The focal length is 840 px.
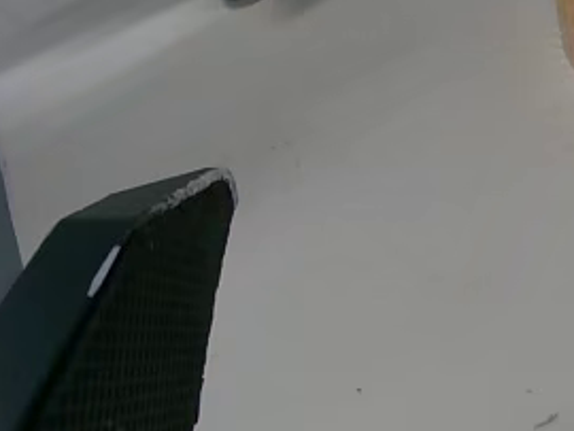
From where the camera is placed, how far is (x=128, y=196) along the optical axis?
0.302 feet

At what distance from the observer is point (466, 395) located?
0.188 metres

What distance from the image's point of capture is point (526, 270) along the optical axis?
0.202 m

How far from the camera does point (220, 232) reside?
4.15 inches

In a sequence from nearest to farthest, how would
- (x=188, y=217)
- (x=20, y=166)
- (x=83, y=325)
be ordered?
(x=83, y=325) → (x=188, y=217) → (x=20, y=166)

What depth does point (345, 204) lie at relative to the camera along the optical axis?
235 mm

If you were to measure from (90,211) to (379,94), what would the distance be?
0.601ft

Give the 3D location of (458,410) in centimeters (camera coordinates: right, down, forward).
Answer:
(3.8, 4.3, 18.6)

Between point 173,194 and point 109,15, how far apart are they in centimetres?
25.9

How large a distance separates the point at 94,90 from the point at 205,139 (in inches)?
2.24

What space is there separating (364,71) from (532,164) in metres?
0.070

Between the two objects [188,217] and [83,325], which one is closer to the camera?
[83,325]

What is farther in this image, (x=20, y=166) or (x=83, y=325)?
(x=20, y=166)

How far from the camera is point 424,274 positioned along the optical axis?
0.694ft

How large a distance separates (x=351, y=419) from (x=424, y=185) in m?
0.068

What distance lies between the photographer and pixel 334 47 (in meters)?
0.278

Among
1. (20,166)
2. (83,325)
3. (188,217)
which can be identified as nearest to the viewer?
(83,325)

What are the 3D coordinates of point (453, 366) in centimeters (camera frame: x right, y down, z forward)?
(3.8, 3.5, 19.3)

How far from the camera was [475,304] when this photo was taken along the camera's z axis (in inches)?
7.92

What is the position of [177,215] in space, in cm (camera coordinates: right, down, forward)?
(-1.1, 0.0, 9.0)

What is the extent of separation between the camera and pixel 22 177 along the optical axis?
0.287 metres
